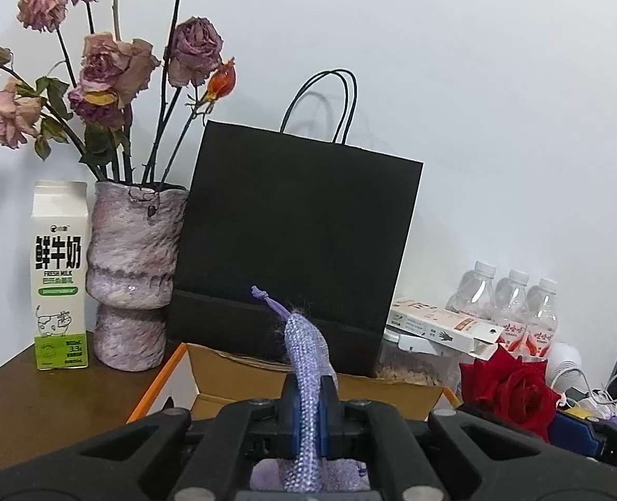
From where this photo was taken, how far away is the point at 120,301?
About 42.6cm from the camera.
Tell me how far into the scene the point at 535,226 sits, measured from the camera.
The camera is 54.3cm from the point at 535,226.
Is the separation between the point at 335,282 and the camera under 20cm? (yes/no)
no
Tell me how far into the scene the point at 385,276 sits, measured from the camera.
Looks like 43.3cm.
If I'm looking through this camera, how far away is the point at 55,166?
Close to 52.8cm.
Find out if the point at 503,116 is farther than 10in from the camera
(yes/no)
yes
